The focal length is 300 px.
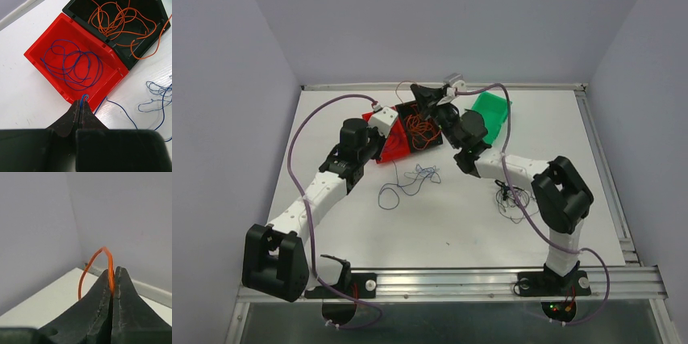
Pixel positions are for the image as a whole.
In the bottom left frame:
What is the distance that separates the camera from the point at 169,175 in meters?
0.509

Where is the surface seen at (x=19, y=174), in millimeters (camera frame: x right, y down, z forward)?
(-135, -171, 625)

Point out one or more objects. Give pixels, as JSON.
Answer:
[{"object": "orange strand", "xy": [88, 265]}]

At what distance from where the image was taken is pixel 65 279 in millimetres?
763

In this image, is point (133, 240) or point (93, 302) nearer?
point (93, 302)

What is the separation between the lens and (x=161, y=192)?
21.39 inches

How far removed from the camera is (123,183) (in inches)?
23.92

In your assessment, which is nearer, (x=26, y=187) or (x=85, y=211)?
(x=26, y=187)

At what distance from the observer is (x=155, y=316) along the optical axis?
0.086m

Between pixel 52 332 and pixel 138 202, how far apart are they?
0.552m

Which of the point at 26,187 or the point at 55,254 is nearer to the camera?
the point at 26,187

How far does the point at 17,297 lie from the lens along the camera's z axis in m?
0.711

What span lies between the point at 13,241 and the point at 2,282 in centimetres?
9.1

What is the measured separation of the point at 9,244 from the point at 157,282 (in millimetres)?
334

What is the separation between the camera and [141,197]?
0.585 meters

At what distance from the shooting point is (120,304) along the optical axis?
0.097 metres

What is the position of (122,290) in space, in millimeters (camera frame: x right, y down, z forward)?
(14, 12, 111)

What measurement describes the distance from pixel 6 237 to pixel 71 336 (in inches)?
23.75
